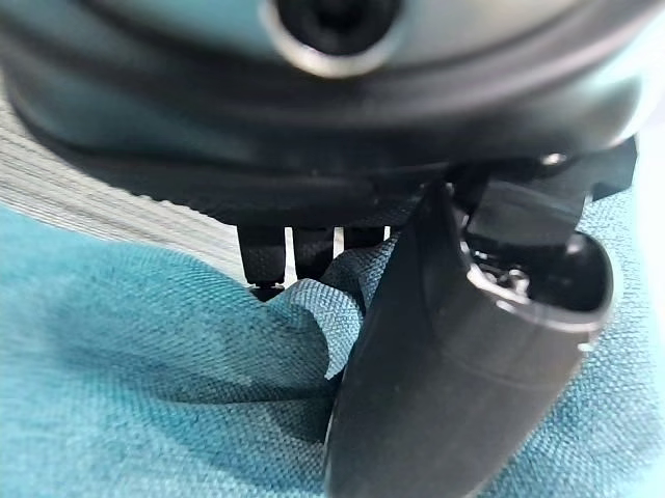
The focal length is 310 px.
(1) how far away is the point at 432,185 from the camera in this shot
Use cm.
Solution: Around 6.8 centimeters
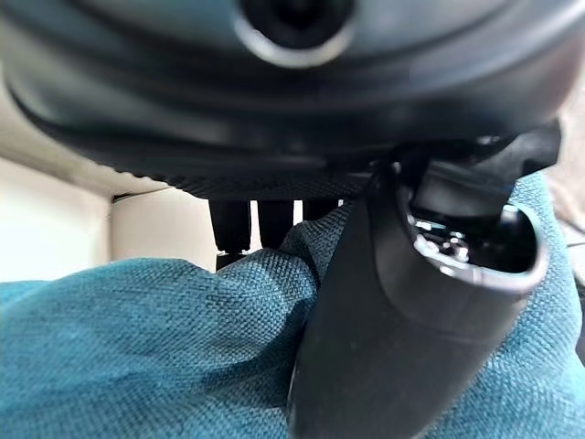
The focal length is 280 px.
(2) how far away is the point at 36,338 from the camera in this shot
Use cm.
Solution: Around 7.6 centimeters
